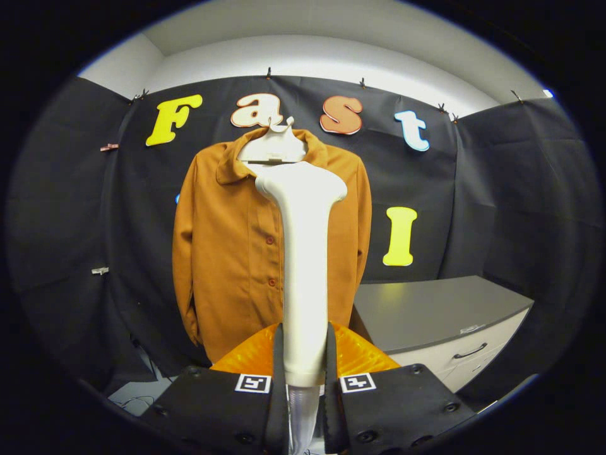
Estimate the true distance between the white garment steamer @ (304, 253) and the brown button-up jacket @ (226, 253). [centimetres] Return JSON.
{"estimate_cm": 32.9}

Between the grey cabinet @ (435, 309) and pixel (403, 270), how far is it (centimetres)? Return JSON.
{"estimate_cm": 59.1}

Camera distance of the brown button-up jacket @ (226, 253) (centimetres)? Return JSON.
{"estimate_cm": 41.0}

